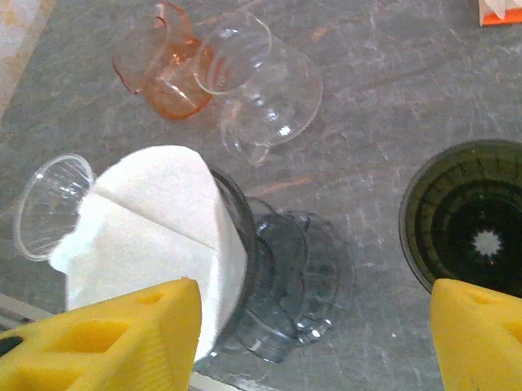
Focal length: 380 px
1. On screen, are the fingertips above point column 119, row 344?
Yes.
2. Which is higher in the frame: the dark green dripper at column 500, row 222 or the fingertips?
The dark green dripper at column 500, row 222.
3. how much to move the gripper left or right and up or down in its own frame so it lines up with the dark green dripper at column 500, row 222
Right by 13.7 cm; down by 9.5 cm.
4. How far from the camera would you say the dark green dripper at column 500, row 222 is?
28.0 cm.
